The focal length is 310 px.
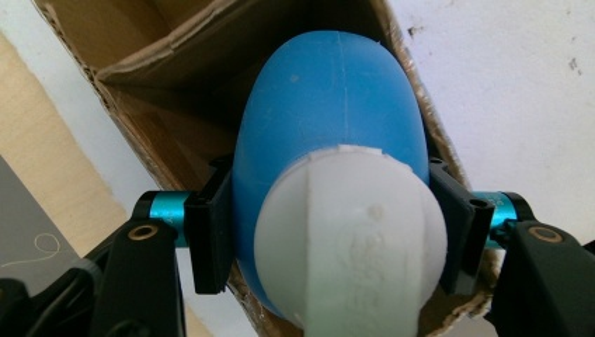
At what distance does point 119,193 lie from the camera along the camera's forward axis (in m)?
0.29

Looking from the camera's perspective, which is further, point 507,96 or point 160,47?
point 507,96

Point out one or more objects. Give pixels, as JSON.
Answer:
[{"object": "white cap", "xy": [351, 238]}, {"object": "blue bottle", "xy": [330, 132]}]

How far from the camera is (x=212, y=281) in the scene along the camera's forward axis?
0.08 m

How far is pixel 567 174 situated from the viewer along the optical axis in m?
0.28

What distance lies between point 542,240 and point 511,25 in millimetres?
272

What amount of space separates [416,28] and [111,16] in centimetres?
22.6

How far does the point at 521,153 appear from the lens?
0.911ft

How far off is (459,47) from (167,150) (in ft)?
0.84

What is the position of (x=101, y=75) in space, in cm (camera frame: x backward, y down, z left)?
(-9.9, -3.0, 6.4)

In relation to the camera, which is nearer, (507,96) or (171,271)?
(171,271)

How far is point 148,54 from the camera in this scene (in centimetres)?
10.0

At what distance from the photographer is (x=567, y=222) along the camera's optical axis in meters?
0.29

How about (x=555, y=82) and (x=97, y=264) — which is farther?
(x=555, y=82)

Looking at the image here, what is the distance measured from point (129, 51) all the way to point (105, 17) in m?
0.02

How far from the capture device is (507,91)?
268mm

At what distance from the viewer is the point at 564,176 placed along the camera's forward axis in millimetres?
282

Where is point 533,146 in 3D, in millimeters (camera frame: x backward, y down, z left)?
(-277, -20, -216)
